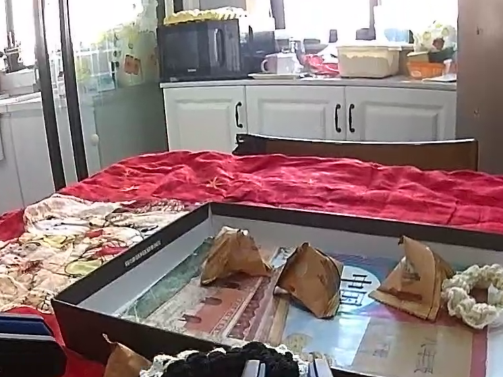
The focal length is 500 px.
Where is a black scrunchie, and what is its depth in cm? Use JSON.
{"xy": [217, 371], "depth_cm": 13.7}
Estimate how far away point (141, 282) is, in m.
0.406
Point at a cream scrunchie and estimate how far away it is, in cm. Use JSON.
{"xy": [501, 283], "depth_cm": 35.2}
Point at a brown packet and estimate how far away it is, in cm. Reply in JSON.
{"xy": [412, 286], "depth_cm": 35.4}
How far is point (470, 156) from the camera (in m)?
0.820
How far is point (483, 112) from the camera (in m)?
1.380
